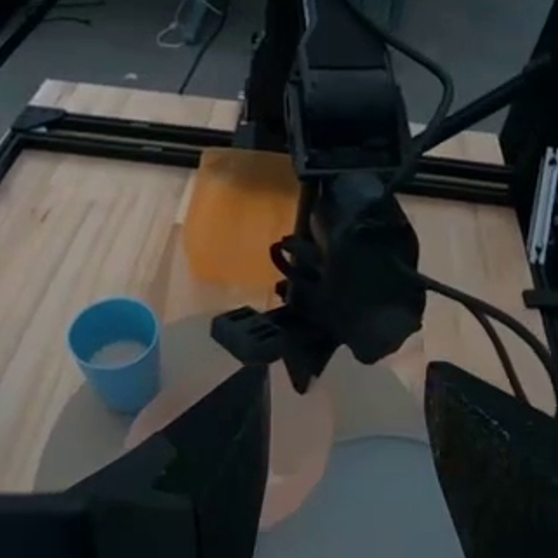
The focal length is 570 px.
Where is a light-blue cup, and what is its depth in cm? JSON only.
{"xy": [117, 320], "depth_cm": 54.2}
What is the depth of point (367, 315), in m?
0.37
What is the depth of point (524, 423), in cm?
7.8
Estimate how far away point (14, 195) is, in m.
0.75
